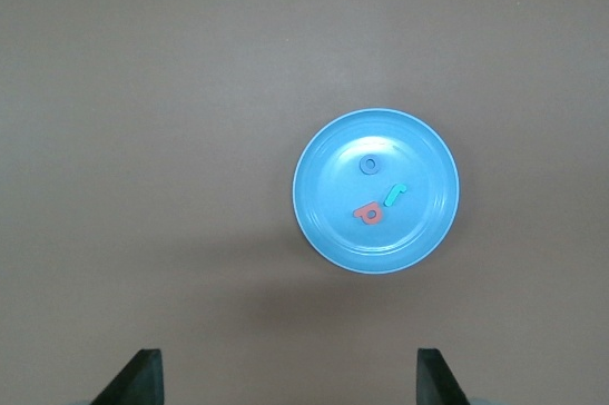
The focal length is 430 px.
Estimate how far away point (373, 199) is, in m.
0.530
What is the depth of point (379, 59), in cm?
51.8
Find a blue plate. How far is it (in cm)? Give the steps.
Position in the image: (375, 181)
Opposite edges: (293, 191), (458, 191)
Apparent span = 458 - 293 = 165 px
Actual span: about 19.6 cm
Depth = focal length * actual span / apparent span = 430 * 19.6 / 165 = 51.1 cm
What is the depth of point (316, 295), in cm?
54.7
